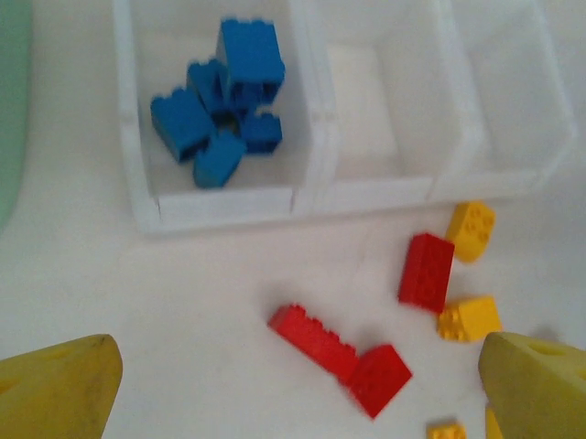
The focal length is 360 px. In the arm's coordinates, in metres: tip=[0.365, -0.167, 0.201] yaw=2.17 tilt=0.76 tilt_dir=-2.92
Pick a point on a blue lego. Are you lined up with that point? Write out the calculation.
Blue lego: at (218, 160)
Going straight down, the gripper lands at: (216, 326)
Gap right in the picture ≈ -0.009 m
Gap up in the picture ≈ 0.106 m
Picture right, in the arm's axes = (cos(yaw), sin(yaw)) = (cos(2.17), sin(2.17)) = (-0.564, 0.826)
Picture up, in the arm's axes = (-sin(yaw), cos(yaw)) = (-0.826, -0.564)
Move = gap right × picture right + gap up × picture up = -0.009 × (-0.564, 0.826) + 0.106 × (-0.826, -0.564) = (-0.082, -0.067) m
Target = tip + move = (0.365, -0.167) + (-0.082, -0.067) = (0.283, -0.234) m
Distance to move = √((-0.082)² + (-0.067)²) = 0.106 m
Lined up (within 0.02 m)? 0.106 ≥ 0.02, so no
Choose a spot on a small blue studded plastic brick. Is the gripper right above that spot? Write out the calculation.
Small blue studded plastic brick: at (181, 123)
Going straight down, the gripper lands at: (216, 326)
Gap right in the picture ≈ -0.034 m
Gap up in the picture ≈ 0.137 m
Picture right, in the arm's axes = (cos(yaw), sin(yaw)) = (cos(2.17), sin(2.17)) = (-0.564, 0.826)
Picture up, in the arm's axes = (-sin(yaw), cos(yaw)) = (-0.826, -0.564)
Move = gap right × picture right + gap up × picture up = -0.034 × (-0.564, 0.826) + 0.137 × (-0.826, -0.564) = (-0.094, -0.105) m
Target = tip + move = (0.365, -0.167) + (-0.094, -0.105) = (0.271, -0.272) m
Distance to move = √((-0.094)² + (-0.105)²) = 0.141 m
Lined up (within 0.02 m)? 0.141 ≥ 0.02, so no
